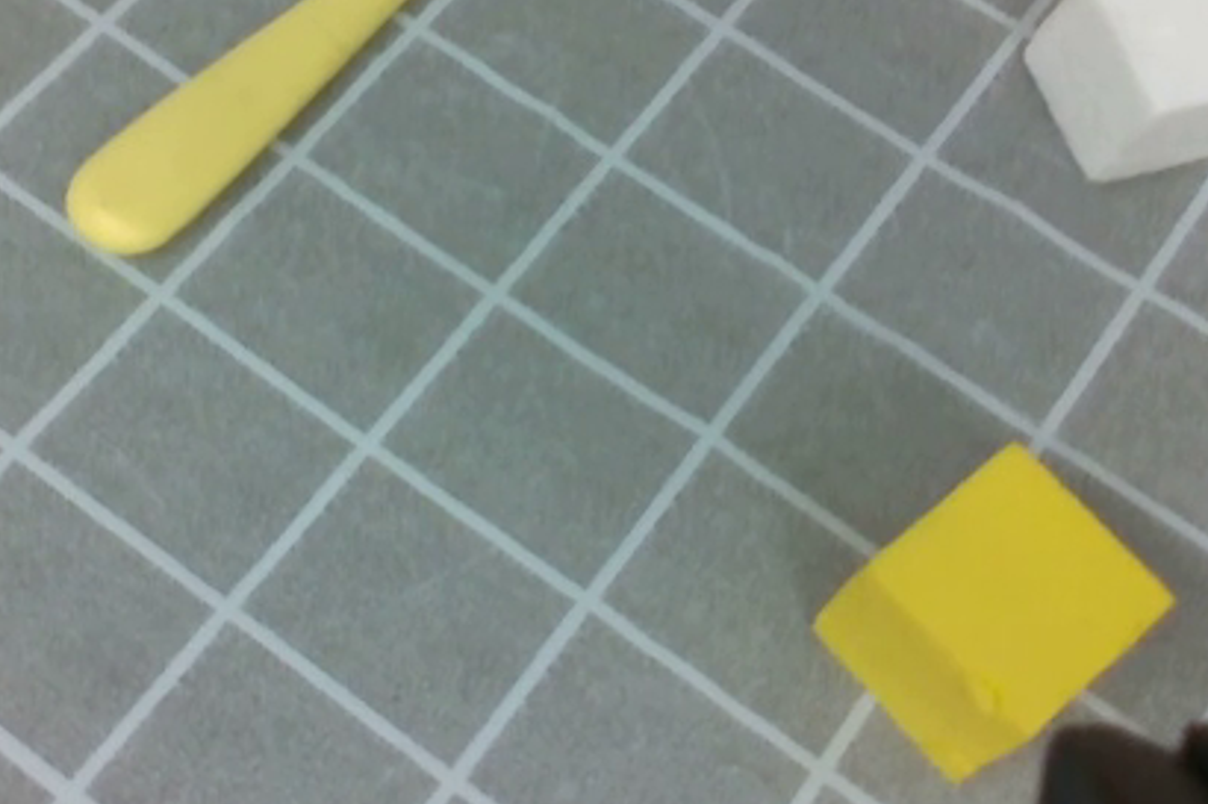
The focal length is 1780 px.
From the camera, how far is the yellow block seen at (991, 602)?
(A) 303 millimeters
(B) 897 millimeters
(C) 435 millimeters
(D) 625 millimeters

A

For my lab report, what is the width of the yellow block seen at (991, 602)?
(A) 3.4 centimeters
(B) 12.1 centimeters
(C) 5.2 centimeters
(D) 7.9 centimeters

C

